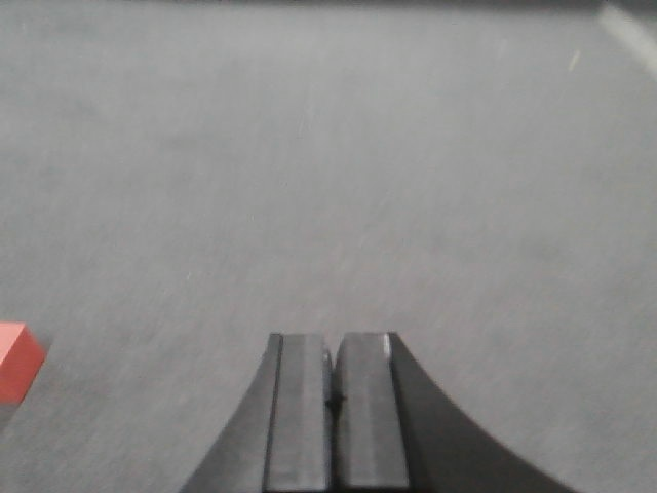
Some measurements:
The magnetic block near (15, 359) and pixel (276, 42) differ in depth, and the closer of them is the magnetic block near (15, 359).
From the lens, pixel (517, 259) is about 411 millimetres away.
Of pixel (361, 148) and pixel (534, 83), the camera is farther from pixel (534, 83).
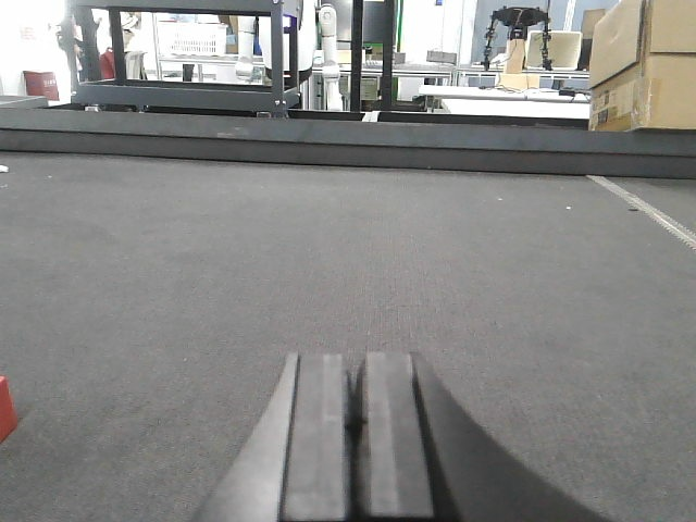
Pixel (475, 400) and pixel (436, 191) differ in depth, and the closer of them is pixel (475, 400).
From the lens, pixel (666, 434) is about 332 millimetres away.
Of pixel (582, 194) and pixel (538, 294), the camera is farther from pixel (582, 194).
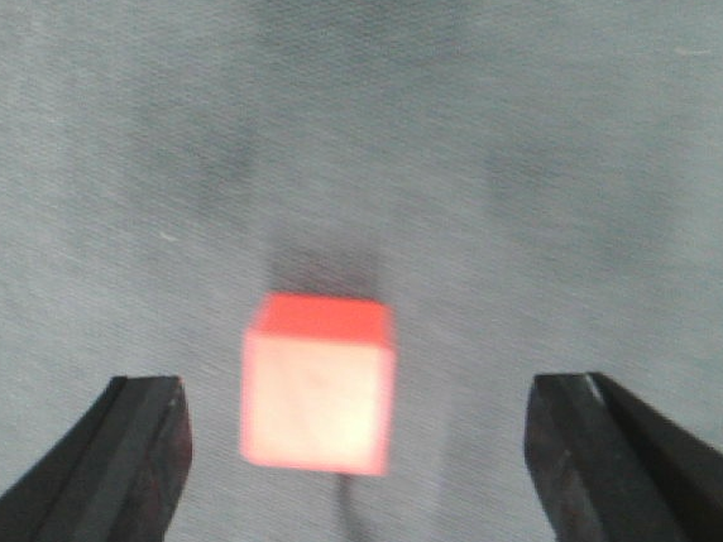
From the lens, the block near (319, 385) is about 147 millimetres away.
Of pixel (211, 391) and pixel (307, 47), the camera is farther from pixel (211, 391).
